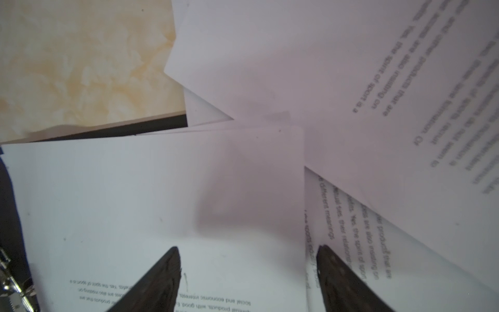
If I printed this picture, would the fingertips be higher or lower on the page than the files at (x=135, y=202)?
lower
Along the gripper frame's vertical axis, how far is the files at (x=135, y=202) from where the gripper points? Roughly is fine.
1 centimetre up
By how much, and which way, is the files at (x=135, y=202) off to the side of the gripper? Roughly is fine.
7 centimetres to the left
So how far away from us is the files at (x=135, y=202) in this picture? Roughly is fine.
11 centimetres
